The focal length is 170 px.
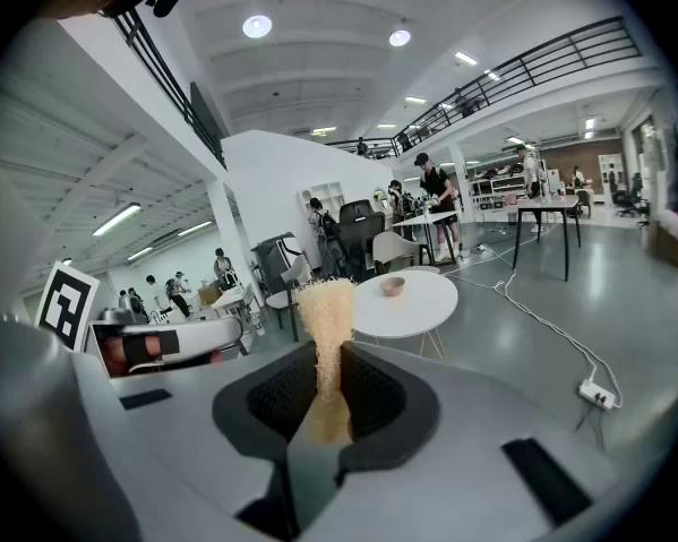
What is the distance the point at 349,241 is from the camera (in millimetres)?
1611

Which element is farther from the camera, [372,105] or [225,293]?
[372,105]

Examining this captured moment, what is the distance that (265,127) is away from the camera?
420.6 cm

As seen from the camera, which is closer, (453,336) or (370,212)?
(453,336)

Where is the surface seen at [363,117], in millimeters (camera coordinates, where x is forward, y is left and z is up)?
(4674, -929, 5409)

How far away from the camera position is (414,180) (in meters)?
5.43

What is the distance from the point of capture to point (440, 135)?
345.3 centimetres

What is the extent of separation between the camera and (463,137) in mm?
2945

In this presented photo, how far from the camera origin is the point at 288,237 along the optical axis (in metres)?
2.50

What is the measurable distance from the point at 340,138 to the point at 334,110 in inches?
41.26

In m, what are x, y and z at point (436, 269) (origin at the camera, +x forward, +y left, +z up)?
(1.287, -0.792, 0.002)

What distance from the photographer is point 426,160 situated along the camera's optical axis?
1.99 m

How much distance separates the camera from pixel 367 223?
5.035 ft

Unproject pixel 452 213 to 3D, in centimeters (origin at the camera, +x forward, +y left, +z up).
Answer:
(196.6, -151.4, 74.9)

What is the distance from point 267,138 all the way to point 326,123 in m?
2.87

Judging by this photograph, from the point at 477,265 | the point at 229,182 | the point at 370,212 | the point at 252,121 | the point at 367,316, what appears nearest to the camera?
the point at 367,316

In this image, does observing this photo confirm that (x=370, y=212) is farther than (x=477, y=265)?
No

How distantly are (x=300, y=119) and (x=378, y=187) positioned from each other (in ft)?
12.23

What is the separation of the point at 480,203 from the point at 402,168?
2976 mm

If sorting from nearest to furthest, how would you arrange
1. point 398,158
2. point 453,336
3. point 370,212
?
point 453,336 < point 370,212 < point 398,158

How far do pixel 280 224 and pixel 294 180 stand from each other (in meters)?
1.02

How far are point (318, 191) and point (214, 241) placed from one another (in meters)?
3.51

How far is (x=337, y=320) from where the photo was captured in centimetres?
10.4
